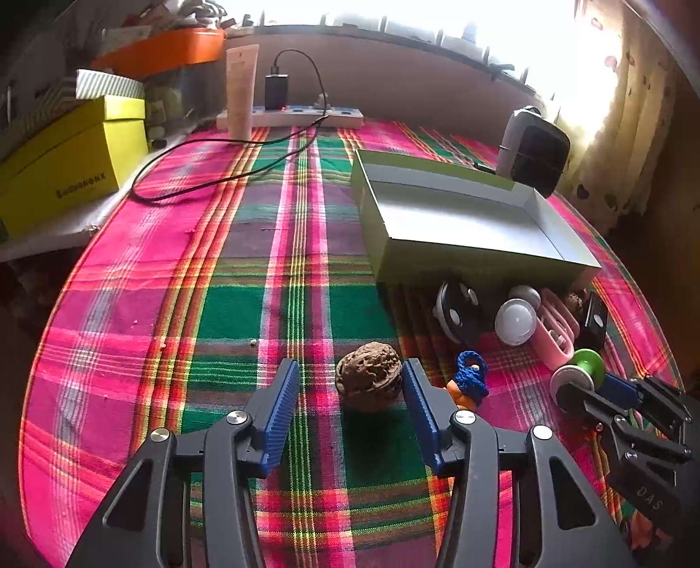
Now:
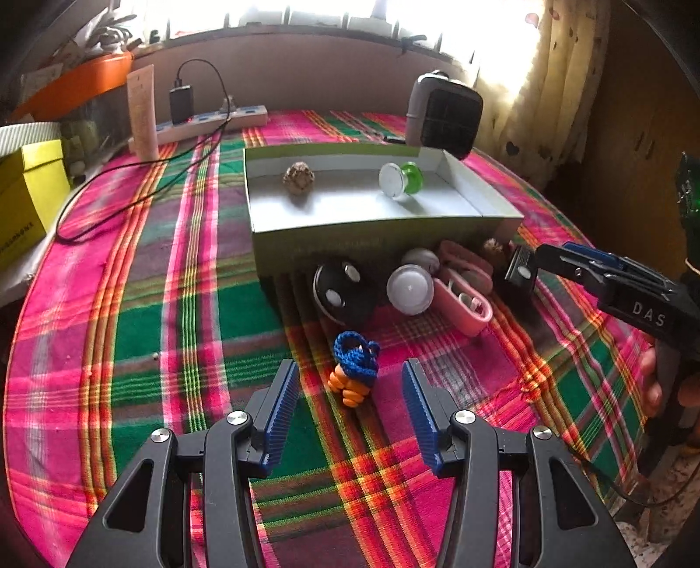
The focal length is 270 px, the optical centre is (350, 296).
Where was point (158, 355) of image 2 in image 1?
[256, 341]
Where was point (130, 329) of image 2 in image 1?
[222, 307]
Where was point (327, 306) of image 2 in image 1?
[450, 323]
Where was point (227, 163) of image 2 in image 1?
[328, 159]
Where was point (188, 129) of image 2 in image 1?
[282, 117]
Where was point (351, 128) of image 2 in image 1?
[442, 148]
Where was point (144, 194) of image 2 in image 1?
[238, 172]
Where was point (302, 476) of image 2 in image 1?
[400, 485]
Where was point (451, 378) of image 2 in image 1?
[534, 408]
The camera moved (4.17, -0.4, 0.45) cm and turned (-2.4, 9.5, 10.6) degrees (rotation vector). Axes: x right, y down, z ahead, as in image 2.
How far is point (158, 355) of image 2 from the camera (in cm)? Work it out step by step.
Match in image 1: (256, 341)
Lens distortion: too large to triangulate
Estimated depth ≈ 12.1 cm
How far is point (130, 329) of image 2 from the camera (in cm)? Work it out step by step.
Match in image 1: (222, 307)
Lens distortion: too large to triangulate
Estimated depth ≈ 12.6 cm
